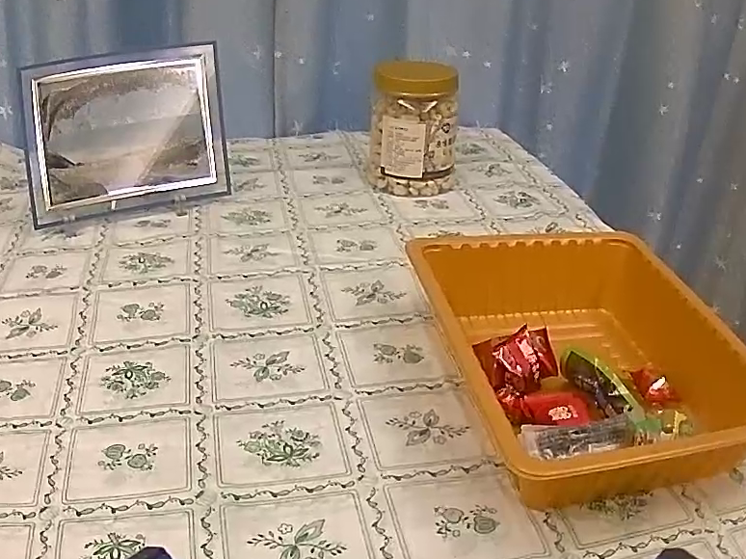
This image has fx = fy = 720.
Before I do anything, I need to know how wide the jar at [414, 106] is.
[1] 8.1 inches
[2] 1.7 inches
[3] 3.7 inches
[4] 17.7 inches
[3] 3.7 inches

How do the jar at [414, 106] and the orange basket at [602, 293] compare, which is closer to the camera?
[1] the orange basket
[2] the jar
[1] the orange basket

